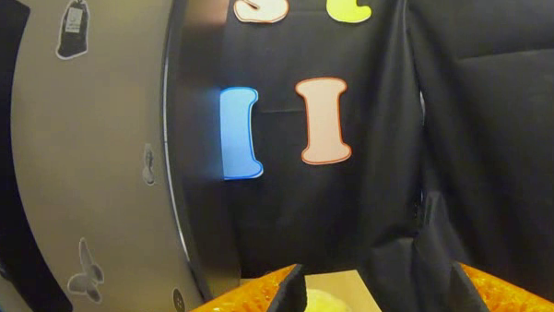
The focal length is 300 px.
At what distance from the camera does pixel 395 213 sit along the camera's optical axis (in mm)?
815

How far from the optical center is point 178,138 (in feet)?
1.196

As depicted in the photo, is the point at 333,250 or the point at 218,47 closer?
the point at 218,47

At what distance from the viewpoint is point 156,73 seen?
0.325m

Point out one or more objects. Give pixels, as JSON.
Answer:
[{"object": "cabinet door", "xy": [89, 111]}]

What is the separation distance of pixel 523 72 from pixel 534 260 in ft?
1.586

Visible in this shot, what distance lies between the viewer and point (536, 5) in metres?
0.359

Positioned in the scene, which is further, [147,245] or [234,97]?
[234,97]

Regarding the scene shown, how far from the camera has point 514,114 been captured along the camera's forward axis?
1.497 ft

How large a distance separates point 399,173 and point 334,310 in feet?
1.663

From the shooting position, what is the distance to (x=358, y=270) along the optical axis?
866mm

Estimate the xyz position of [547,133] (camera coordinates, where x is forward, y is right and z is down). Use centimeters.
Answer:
(38.6, 50.8, -4.7)

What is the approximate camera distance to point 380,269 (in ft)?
2.740

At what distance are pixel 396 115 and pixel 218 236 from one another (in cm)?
63.2

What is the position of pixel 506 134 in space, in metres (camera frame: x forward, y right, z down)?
(0.483, 0.480, -0.051)

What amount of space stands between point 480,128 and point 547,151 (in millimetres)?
187

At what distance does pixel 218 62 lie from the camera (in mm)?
624

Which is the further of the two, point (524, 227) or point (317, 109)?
point (317, 109)
